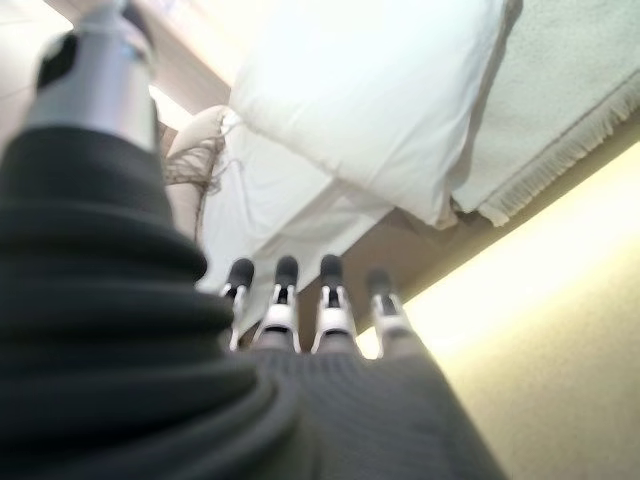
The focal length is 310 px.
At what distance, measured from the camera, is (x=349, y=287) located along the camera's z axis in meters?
0.77

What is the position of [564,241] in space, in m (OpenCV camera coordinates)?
(0.585, 0.051, 0.714)

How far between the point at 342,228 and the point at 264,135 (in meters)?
0.59

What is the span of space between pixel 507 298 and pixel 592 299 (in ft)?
0.47

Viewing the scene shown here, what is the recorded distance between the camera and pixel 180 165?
1495mm

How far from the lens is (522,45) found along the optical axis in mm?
584

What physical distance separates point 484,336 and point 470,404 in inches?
5.75

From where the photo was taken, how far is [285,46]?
108.1 centimetres

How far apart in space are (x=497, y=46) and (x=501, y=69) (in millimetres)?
41

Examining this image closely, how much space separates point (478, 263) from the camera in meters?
0.69

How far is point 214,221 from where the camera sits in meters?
1.12

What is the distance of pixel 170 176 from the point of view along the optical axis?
148.5 cm

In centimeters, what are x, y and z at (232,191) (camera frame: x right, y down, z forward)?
(-24.3, -10.0, 114.7)

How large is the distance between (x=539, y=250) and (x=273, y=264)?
2.025ft

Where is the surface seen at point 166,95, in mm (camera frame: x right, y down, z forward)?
(-1375, -1278, 3325)

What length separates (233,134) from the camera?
1.65 meters

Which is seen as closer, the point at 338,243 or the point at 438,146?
the point at 438,146

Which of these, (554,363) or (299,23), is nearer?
(554,363)

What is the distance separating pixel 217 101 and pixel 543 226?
3591mm

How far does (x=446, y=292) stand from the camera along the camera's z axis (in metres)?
0.74

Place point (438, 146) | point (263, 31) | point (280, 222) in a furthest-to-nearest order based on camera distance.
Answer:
point (263, 31) > point (280, 222) > point (438, 146)

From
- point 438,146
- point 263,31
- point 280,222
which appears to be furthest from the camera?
point 263,31

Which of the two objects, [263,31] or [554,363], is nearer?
[554,363]
